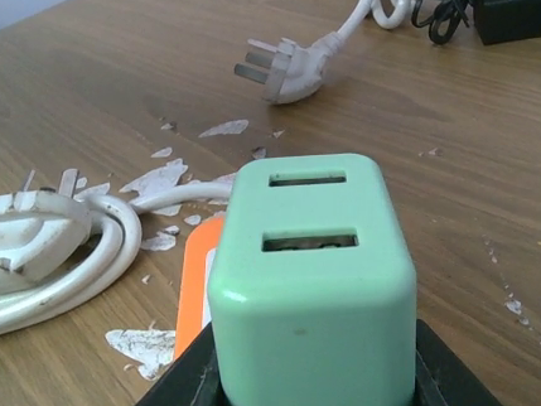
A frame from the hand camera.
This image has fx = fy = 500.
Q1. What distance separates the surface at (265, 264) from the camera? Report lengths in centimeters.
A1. 6.6 centimeters

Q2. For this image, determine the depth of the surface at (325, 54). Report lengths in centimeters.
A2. 25.7 centimeters

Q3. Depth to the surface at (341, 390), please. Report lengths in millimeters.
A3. 66 millimeters

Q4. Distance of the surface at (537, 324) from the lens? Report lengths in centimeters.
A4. 13.2 centimeters

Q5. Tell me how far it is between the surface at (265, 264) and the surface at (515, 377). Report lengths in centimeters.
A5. 9.4 centimeters

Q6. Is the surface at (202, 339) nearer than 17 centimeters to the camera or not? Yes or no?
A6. yes

